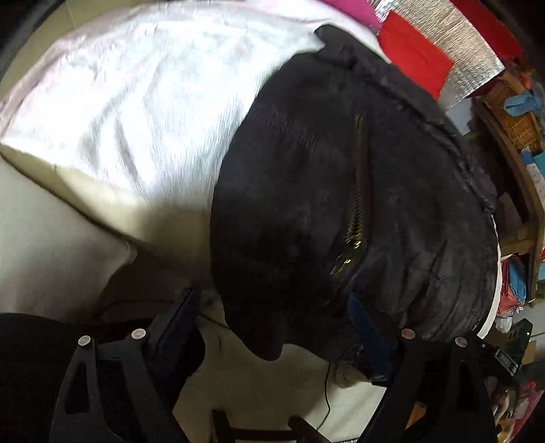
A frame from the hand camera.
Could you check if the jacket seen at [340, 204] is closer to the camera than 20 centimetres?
Yes.
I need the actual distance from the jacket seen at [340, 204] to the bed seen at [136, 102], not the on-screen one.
17.0 centimetres.
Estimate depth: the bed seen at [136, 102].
11.2 centimetres.
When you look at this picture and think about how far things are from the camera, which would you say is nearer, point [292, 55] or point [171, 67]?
Point [171, 67].
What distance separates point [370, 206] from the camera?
13.6 centimetres.
